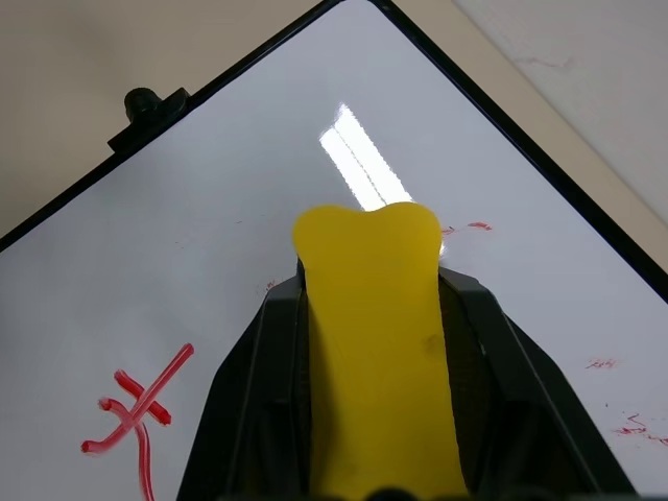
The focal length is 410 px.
Looking at the surface at (x=266, y=407) and the surface at (x=452, y=97), what sits nearer the lens is the surface at (x=266, y=407).
In the real scene, the surface at (x=544, y=377) and the surface at (x=384, y=409) are separated by 1 inch, point to point.
The vector from the surface at (x=338, y=325) to the surface at (x=452, y=97) has a length of 4 inches.
The surface at (x=338, y=325) appears at a camera distance of 3 inches.
The surface at (x=331, y=297) sits 3 inches from the camera.
Relative to the camera, the surface at (x=384, y=409) sits at a depth of 3 inches.
